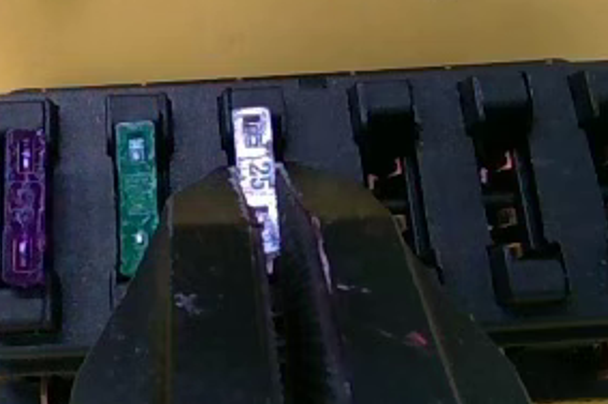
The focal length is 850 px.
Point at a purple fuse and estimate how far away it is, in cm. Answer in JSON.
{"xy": [26, 220], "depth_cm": 10.9}
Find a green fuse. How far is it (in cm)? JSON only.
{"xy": [134, 198], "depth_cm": 11.0}
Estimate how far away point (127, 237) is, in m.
0.109
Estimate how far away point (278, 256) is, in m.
0.092
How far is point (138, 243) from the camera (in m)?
0.109
